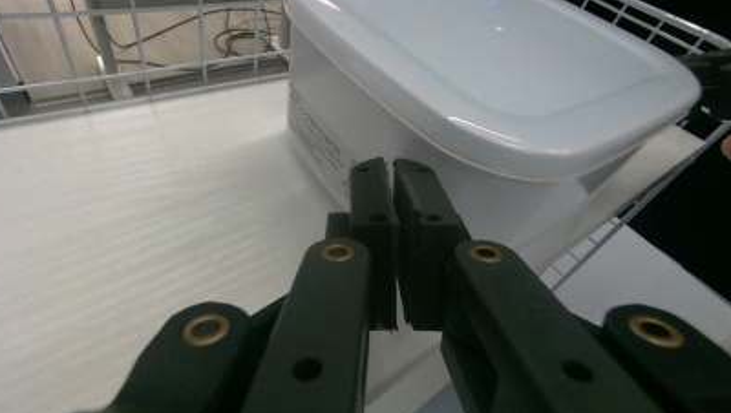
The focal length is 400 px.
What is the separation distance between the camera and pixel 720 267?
648mm

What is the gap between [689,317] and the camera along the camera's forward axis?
42.4cm

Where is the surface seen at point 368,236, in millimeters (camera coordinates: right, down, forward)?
(1, 7, 87)

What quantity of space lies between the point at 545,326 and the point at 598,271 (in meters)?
0.450

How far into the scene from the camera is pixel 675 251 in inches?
26.94

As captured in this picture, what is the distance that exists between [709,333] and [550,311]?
0.500 m

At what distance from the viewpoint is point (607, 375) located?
0.157ft

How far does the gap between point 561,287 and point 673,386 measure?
1.326ft

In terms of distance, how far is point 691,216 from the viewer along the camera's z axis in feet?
2.184

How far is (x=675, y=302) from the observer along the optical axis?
17.09 inches

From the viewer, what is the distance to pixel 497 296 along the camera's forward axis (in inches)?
2.47

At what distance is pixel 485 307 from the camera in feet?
0.201

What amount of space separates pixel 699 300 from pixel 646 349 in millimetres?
518

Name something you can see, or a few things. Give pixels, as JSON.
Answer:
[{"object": "container", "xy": [485, 66]}]

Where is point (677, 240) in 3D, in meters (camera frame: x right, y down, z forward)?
(0.534, 0.058, 0.680)
